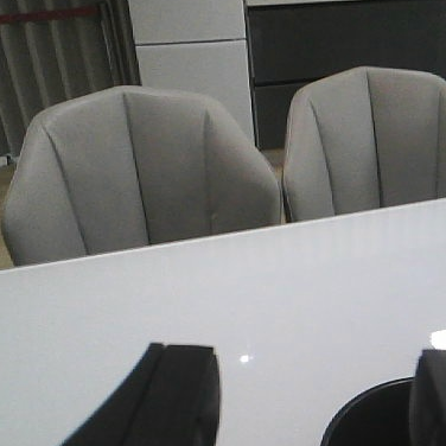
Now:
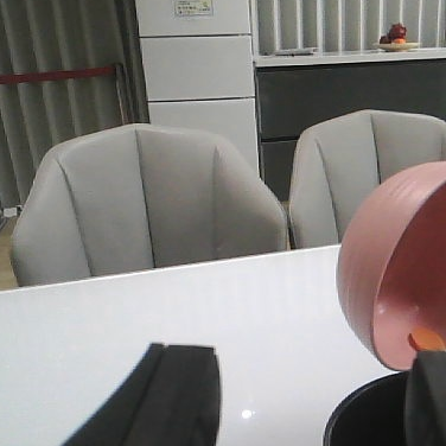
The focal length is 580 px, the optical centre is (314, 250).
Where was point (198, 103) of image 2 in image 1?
[187, 46]
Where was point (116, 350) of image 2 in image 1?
[114, 338]
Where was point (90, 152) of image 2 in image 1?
[78, 118]
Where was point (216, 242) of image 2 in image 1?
[210, 209]
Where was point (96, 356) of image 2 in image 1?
[94, 344]
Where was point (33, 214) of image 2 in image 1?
[23, 185]
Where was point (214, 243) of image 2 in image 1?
[208, 210]
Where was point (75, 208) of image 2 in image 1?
[65, 177]
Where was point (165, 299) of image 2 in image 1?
[161, 280]
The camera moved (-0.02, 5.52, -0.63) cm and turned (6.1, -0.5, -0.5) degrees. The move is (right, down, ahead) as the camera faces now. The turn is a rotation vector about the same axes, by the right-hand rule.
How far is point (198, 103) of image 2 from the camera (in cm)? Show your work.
In image 1: (187, 46)
Lens distortion: small
Corrected for the turn = (187, 46) rotated by (-6.1, 0.5, 0.5) degrees = (198, 112)
Disparity in y = 112 - 103 = 9 px, too small to triangulate
Estimated depth ~ 315.0 cm
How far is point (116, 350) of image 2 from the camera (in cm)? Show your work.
In image 1: (114, 338)
Lens distortion: small
Corrected for the turn = (114, 338) rotated by (-6.1, 0.5, 0.5) degrees = (114, 400)
Disparity in y = 400 - 350 = 50 px
Pixels from centre = 400 - 250 = 150 px
Depth = (focal length * move down - pixels from centre * move ahead) / disparity = (580 * 5.52 - 150 * (-0.63)) / 50 = (3201.6 - (-94.5)) / 50 = 3296.1 / 50 = 65.9 cm
